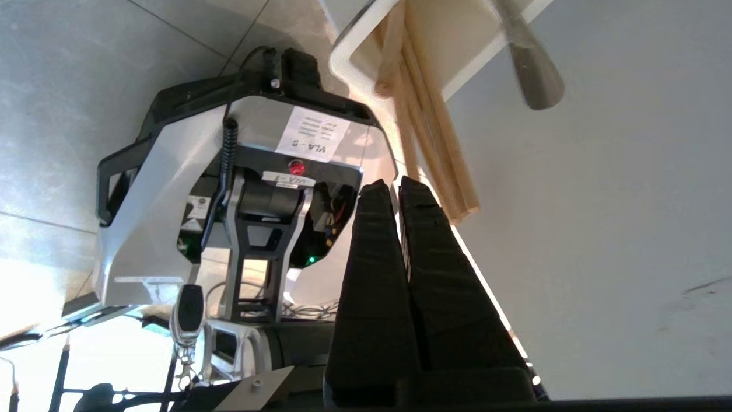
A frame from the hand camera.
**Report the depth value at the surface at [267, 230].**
81.7 centimeters, roughly.

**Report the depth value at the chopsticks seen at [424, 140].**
21.3 centimeters, roughly.

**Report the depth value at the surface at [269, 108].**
57.5 centimeters, roughly.

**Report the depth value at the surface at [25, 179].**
82.4 centimeters, roughly.

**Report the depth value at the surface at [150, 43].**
69.7 centimeters, roughly.

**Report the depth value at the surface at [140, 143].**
59.5 centimeters, roughly.

